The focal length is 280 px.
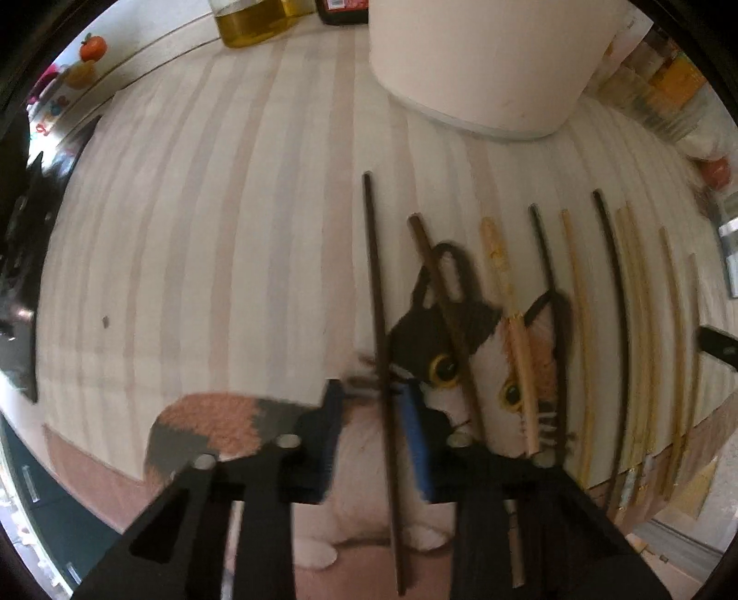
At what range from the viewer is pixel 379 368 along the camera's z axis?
141 millimetres

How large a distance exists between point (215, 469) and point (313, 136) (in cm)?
19.4

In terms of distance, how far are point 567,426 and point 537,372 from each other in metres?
0.046

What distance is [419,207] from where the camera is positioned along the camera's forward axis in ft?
0.505

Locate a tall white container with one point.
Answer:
[485,69]

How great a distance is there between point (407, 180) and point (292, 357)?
12.3cm

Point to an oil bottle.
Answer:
(258, 23)

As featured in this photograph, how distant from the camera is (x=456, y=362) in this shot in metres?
0.141

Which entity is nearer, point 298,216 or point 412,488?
point 412,488

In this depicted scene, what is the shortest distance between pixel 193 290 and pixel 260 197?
0.072m

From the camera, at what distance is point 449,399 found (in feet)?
0.454

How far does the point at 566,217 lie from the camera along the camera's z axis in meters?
0.153

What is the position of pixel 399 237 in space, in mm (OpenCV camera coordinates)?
(16, -44, 152)

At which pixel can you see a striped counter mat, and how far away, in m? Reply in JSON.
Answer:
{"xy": [207, 207], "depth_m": 0.158}

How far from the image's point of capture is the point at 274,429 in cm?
13.1

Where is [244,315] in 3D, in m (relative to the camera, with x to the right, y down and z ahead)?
(-0.072, -0.001, 0.149)

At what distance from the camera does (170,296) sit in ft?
0.496

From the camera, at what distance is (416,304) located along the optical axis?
0.146m

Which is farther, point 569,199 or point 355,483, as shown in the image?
point 569,199
